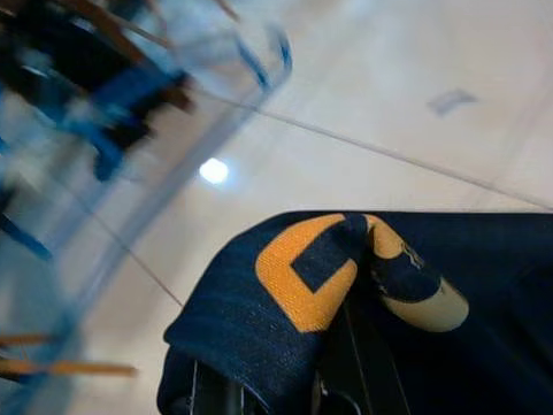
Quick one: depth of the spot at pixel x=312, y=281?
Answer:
7.3 cm from the camera.
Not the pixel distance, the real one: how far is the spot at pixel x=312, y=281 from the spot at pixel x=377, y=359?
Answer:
Somewhere around 1.5 cm.
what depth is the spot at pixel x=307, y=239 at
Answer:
Its depth is about 7.6 cm.
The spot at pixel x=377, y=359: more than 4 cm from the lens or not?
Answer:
yes
